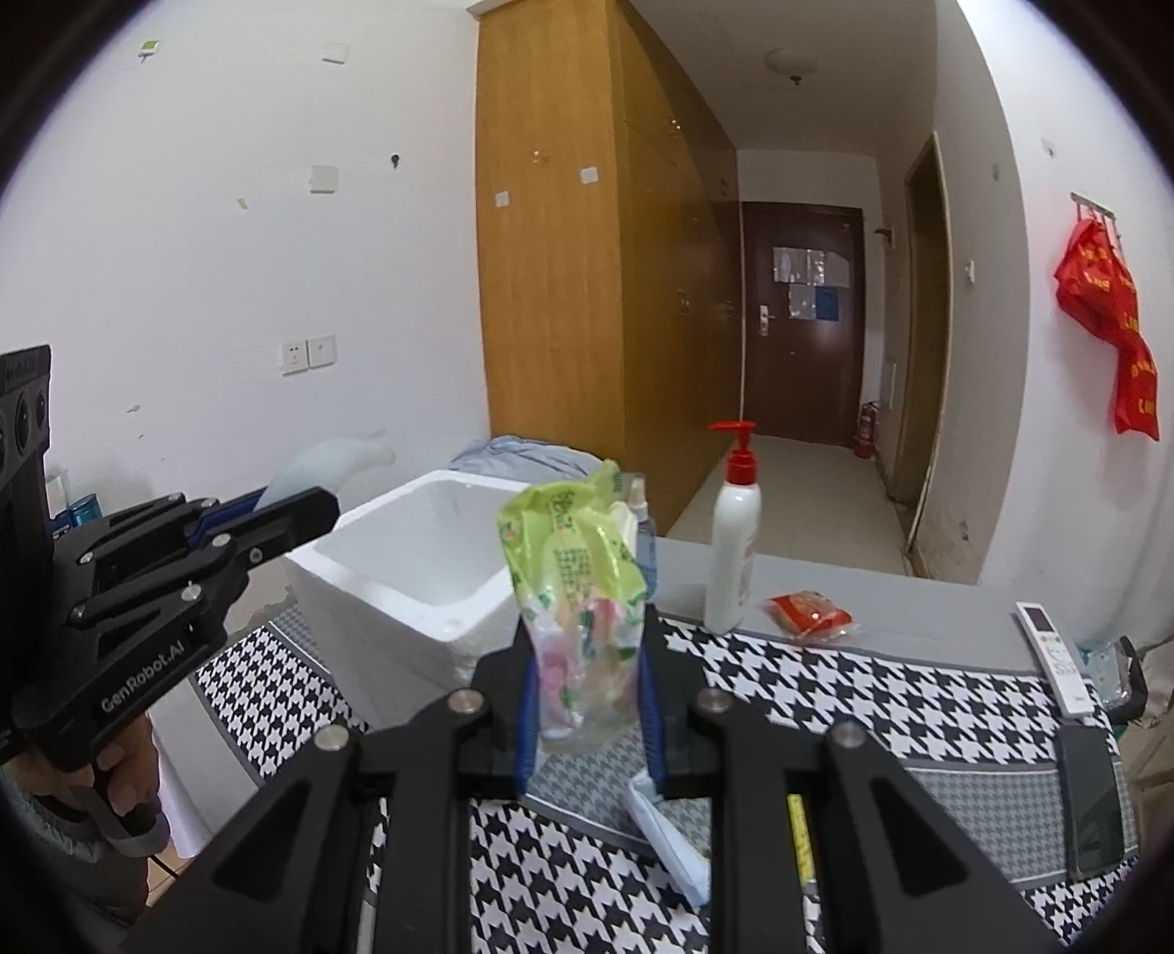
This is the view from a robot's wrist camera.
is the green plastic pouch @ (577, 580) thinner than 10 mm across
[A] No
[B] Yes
A
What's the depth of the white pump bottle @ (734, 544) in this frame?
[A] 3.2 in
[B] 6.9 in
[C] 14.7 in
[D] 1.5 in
C
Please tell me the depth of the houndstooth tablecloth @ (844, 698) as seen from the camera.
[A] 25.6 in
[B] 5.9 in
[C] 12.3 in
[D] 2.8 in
C
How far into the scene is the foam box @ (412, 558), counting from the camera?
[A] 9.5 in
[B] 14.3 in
B
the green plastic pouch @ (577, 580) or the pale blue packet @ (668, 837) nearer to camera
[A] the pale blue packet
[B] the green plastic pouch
B
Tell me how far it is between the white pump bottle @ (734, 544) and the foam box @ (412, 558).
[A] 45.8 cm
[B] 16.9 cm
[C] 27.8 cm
C
